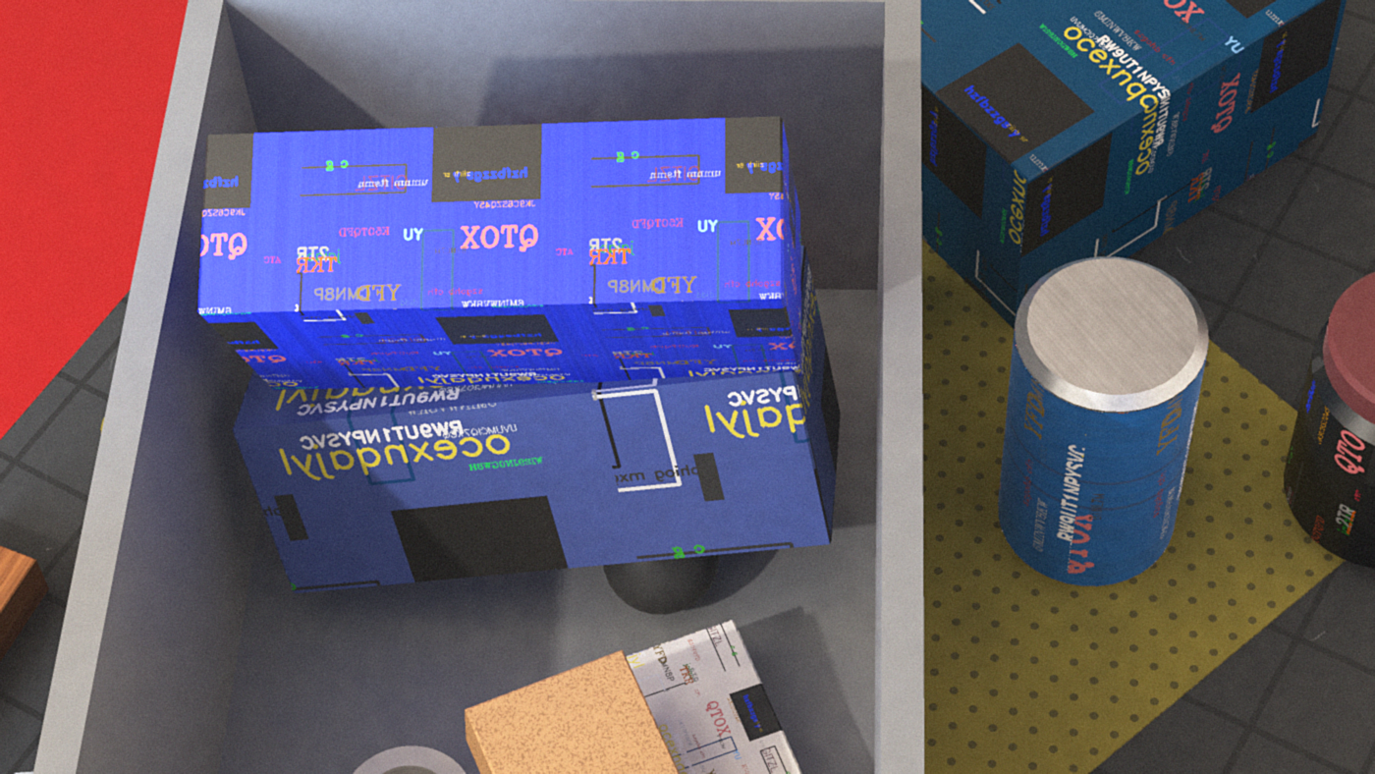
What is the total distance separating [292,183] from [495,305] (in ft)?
0.25

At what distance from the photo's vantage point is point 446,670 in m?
1.02

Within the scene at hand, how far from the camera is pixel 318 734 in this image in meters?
1.01

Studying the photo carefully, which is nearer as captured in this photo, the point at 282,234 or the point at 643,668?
the point at 282,234

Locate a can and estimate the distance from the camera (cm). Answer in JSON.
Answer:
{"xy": [1099, 419], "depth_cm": 94.2}

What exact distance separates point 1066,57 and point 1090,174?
0.05 m

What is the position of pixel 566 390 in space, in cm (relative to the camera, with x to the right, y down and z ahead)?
(-4.1, 0.1, 94.6)

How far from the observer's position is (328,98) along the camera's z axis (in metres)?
1.03

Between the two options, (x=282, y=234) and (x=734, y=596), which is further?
(x=734, y=596)

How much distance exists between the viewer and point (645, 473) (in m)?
0.96

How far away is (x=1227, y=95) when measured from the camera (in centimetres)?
108.0

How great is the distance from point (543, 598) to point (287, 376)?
5.97 inches

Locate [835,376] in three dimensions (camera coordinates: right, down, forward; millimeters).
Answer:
(58, -4, 1091)

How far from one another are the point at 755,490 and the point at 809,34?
0.544 feet

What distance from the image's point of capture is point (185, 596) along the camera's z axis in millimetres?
947

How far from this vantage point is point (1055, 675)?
1014 mm

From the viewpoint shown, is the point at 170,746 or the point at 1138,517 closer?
the point at 170,746

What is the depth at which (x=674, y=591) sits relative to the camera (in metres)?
1.00
